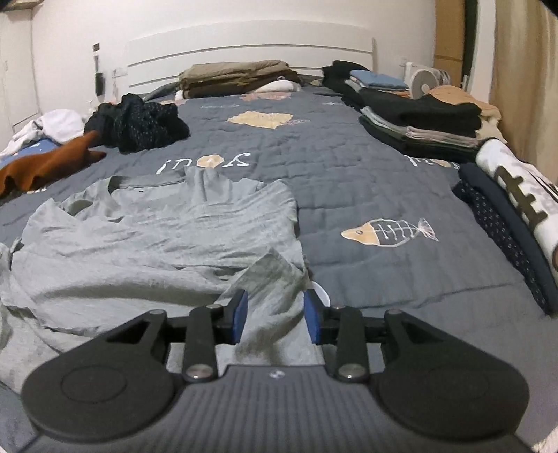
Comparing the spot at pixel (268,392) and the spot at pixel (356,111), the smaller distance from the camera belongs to the spot at pixel (268,392).
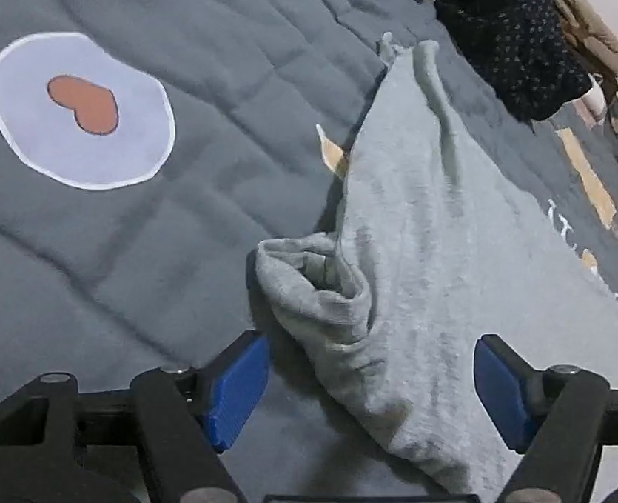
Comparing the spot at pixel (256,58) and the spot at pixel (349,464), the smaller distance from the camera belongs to the spot at pixel (349,464).
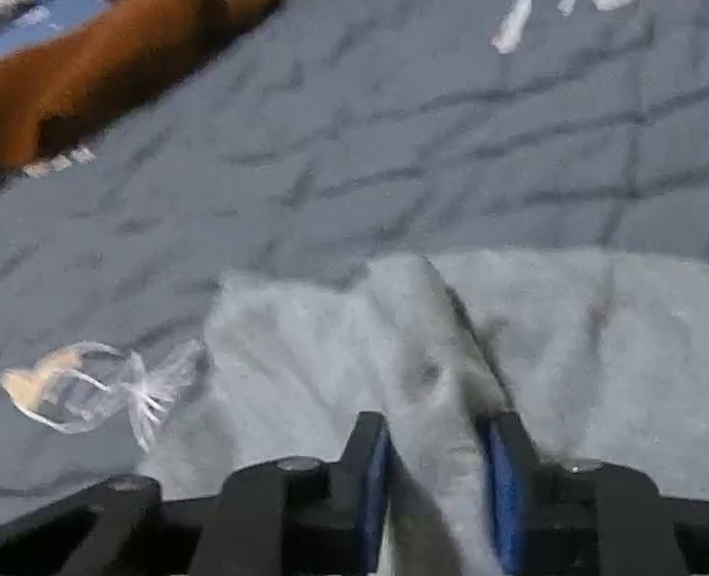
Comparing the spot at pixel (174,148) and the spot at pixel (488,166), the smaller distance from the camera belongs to the spot at pixel (488,166).
